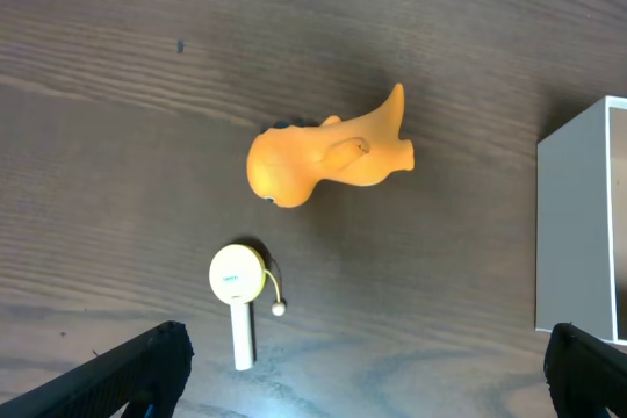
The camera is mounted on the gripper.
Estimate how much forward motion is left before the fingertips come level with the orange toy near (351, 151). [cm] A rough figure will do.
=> 21 centimetres
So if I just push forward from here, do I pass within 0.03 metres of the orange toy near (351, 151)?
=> yes
